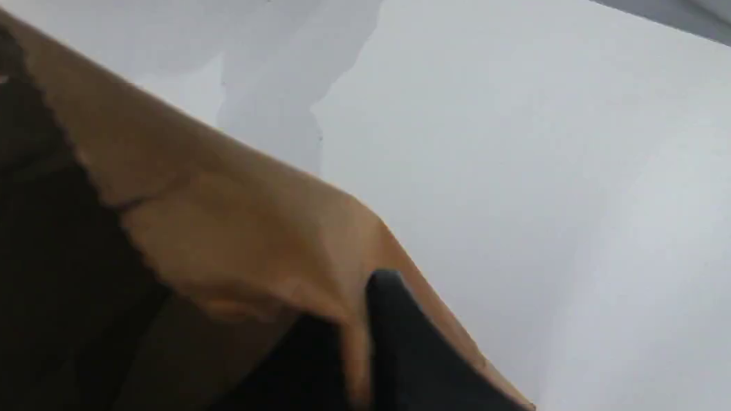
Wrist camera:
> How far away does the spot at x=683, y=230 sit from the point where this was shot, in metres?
Maybe 0.309 m.
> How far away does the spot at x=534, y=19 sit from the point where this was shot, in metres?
Maybe 0.405 m.
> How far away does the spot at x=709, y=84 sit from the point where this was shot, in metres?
Maybe 0.342 m.
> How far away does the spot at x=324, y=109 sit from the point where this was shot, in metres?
Maybe 0.430 m.
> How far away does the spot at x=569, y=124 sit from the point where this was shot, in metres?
Maybe 0.359 m.
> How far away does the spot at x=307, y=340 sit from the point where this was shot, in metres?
Maybe 0.088 m.
